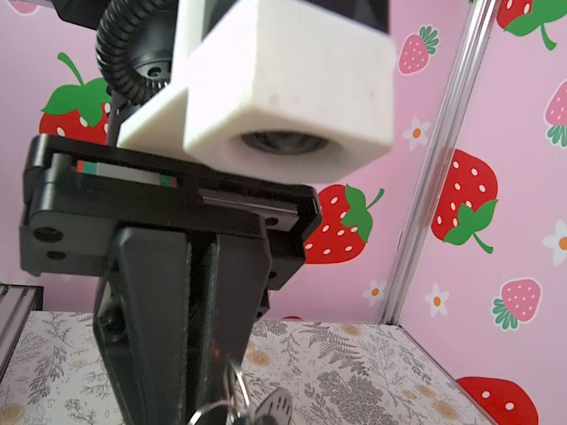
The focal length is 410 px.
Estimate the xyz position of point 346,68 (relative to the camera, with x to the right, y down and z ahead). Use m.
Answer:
(0.010, -0.022, 0.067)

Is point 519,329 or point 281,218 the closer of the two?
point 281,218

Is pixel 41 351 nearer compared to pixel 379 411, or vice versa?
pixel 41 351

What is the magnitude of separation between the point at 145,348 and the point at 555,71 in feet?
2.546

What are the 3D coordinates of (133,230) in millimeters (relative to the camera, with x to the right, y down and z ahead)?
(-43, 5, 113)

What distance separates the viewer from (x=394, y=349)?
797 millimetres

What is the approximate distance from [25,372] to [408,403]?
22.05 inches

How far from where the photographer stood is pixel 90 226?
0.112 metres

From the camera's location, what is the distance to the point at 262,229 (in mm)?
136

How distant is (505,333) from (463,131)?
365 millimetres

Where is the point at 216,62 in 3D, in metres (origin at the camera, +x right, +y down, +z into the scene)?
(-0.012, -0.024, 0.068)

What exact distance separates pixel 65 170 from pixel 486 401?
798mm

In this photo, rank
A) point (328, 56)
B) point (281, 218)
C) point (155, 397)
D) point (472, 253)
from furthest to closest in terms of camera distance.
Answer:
point (472, 253) → point (281, 218) → point (155, 397) → point (328, 56)

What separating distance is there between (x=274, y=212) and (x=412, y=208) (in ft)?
2.594

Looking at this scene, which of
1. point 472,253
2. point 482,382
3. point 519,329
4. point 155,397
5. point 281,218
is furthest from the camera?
point 472,253

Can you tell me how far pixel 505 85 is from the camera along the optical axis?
75.6 cm

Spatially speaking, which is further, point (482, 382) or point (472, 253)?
point (472, 253)

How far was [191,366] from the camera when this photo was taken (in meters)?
0.116

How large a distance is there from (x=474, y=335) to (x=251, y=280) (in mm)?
746

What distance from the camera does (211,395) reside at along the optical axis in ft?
0.370

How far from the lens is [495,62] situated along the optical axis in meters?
0.780

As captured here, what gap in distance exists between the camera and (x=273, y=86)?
0.060 meters

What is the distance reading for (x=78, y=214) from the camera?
107mm
